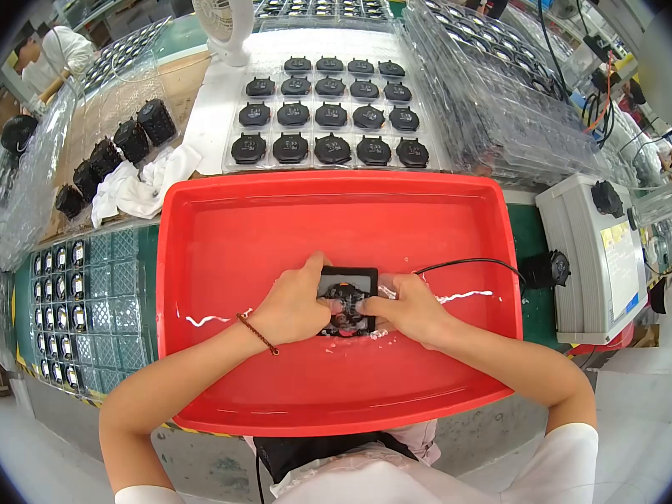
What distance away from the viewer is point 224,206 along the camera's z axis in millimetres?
275

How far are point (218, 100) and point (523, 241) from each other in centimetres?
58.5

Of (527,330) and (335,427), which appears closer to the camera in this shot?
(335,427)

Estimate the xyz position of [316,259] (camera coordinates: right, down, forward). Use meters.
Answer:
(-0.022, 0.008, 0.284)

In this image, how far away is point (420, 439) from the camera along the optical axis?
38.4 cm

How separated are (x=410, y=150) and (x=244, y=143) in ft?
0.769

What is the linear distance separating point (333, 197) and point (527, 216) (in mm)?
363

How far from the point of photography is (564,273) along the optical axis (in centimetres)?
27.6

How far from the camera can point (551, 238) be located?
0.340 metres

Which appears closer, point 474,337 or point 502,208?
point 474,337

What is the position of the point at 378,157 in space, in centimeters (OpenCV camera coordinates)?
(5.9, -13.3, 34.1)

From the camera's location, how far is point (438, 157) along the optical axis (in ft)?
1.136

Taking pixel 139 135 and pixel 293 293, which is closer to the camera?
pixel 293 293

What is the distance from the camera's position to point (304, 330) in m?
0.230

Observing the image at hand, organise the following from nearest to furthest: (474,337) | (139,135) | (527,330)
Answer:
(474,337)
(139,135)
(527,330)

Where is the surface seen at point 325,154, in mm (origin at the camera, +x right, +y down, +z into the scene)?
(-14, -130, 330)

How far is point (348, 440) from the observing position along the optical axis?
357mm

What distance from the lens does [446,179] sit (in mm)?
290

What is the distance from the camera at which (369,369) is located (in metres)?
0.274

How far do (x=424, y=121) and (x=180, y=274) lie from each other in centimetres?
41.6

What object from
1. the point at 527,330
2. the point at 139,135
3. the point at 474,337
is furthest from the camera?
the point at 527,330

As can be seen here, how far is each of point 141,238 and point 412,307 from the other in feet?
1.281

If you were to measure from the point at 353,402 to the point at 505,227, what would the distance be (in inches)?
11.51
